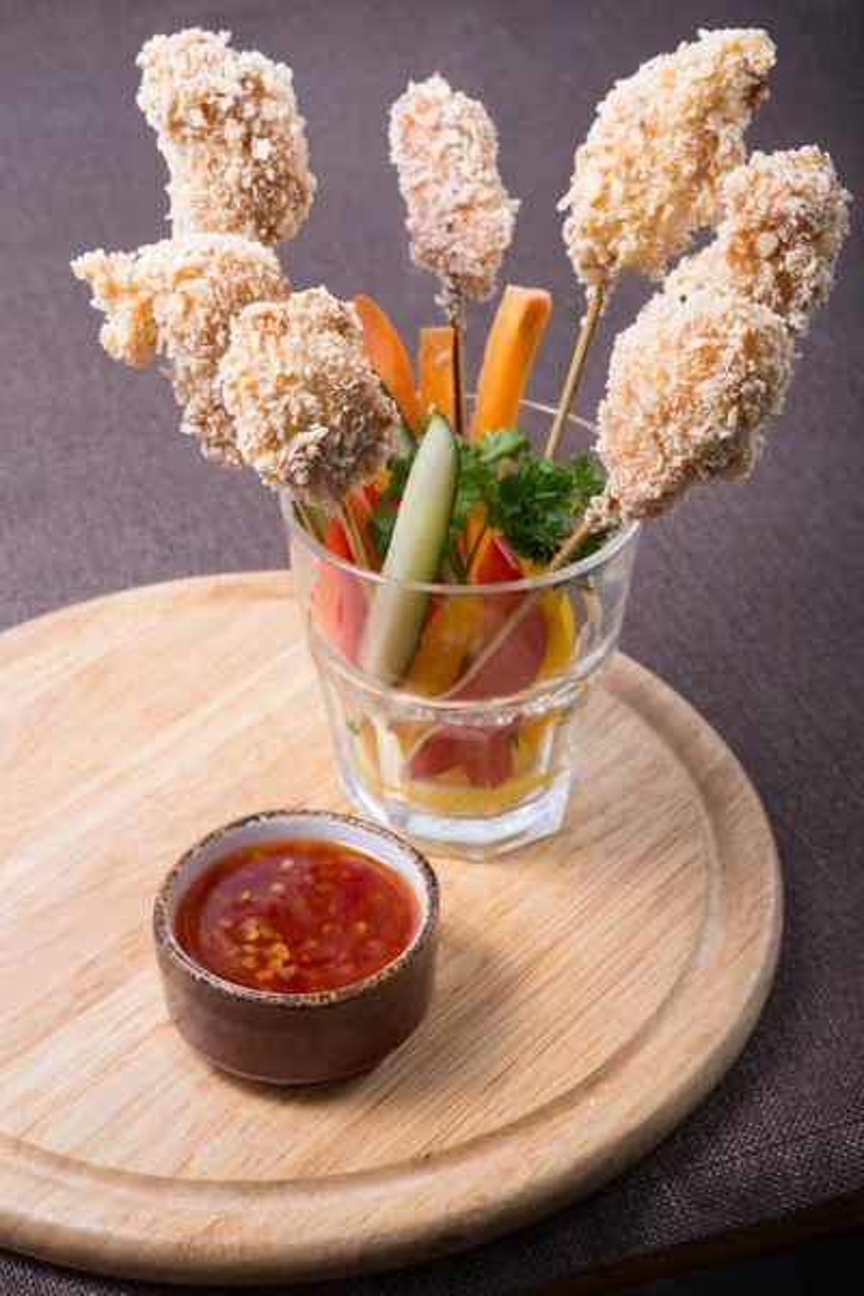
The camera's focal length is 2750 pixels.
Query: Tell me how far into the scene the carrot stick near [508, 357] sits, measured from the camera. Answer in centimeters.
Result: From the viewpoint of this photo, the carrot stick near [508, 357] is 68.4 cm away.
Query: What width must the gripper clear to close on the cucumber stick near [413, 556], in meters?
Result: The cucumber stick near [413, 556] has a width of 0.013 m.
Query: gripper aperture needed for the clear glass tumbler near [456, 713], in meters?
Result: The span of the clear glass tumbler near [456, 713] from edge to edge is 0.080 m.
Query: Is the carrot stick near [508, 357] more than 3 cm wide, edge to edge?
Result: nope
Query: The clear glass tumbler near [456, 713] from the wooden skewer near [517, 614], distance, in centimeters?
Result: As the crow flies, the clear glass tumbler near [456, 713] to the wooden skewer near [517, 614] is 3.8 cm.
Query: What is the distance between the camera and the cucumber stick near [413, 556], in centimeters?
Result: Along the camera's viewing axis, the cucumber stick near [413, 556] is 65.2 cm out.
